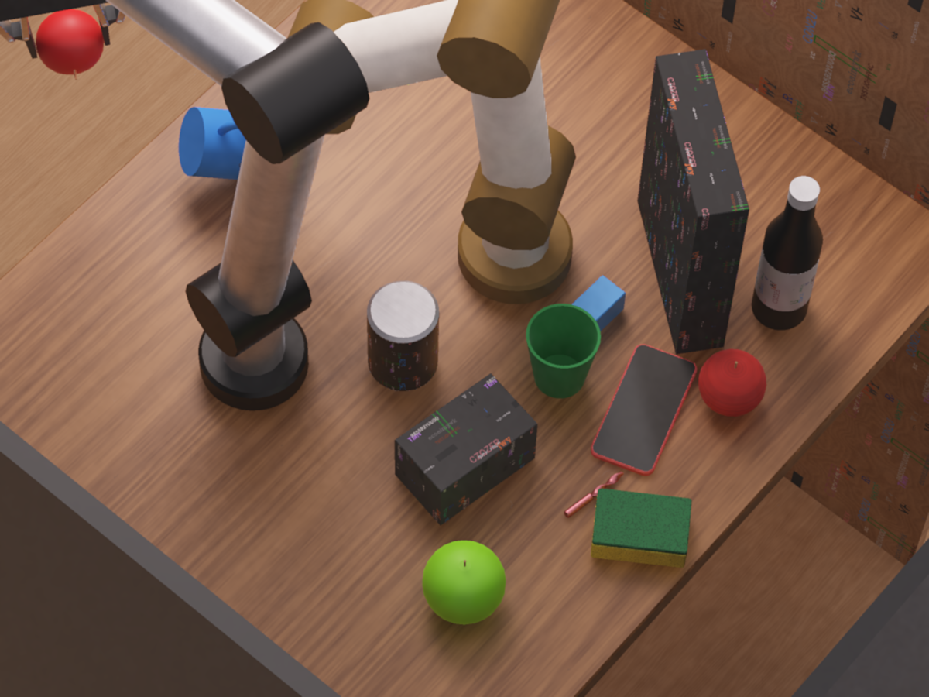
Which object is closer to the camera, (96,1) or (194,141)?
(96,1)

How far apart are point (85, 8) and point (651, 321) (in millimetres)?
1586

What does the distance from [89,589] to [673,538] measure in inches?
28.15

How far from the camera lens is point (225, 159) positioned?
126.79 inches

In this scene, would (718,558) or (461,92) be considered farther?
(718,558)

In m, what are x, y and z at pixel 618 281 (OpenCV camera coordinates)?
(0.165, -0.072, 3.254)

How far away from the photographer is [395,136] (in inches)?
131.52

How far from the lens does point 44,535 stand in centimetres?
256.1

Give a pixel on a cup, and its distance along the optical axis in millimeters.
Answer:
(562, 348), 3195 millimeters

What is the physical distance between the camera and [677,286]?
3.143 meters

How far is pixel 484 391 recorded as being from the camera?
121.89 inches

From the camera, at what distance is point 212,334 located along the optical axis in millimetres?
3081

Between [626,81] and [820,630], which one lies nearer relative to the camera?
[626,81]

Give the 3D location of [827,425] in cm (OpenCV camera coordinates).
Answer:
(38.2, 8.1, 319.6)

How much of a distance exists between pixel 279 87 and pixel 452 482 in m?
0.608

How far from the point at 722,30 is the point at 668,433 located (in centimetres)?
57.1

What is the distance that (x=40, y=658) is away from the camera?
2.864 metres

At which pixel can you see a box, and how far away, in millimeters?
(465, 448), 3063 millimeters

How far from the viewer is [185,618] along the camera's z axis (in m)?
2.446
